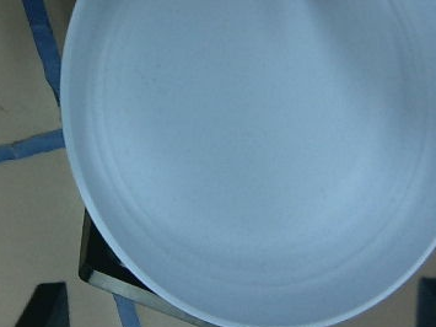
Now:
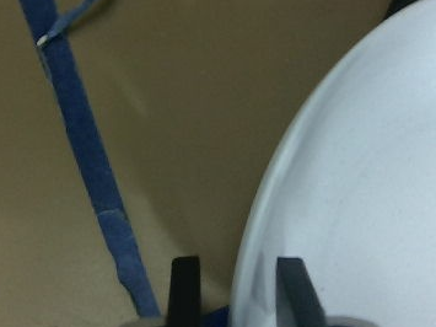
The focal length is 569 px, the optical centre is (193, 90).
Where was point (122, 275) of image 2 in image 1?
[48, 76]
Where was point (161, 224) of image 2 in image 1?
hidden
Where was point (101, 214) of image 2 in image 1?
[34, 28]
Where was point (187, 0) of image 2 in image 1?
out of view
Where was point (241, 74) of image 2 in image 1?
out of view
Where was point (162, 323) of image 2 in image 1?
on the gripper
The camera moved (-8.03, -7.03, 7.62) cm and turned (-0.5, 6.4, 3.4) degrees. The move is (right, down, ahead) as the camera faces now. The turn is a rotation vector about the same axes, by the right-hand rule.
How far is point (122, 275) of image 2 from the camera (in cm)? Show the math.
Same point in image 1: (48, 76)
Lens distortion: small
With the camera's turn undone = (48, 76) rotated by (0.5, -6.4, -3.4) degrees = (-23, 81)
Shift in y = 81 - 275 = -194 px
Pixels from centre = 81 - 90 = -9 px
Depth = (focal length × move down - pixels from centre × move ahead) / shift = (569 × (-7.03) - (-9) × 7.62) / (-194) = (-4000.07 - (-68.58)) / (-194) = -3931.49 / (-194) = 20.3 cm
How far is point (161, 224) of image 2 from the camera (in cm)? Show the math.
Same point in image 1: hidden, so can't triangulate
Depth by eye ≈ 20.2 cm
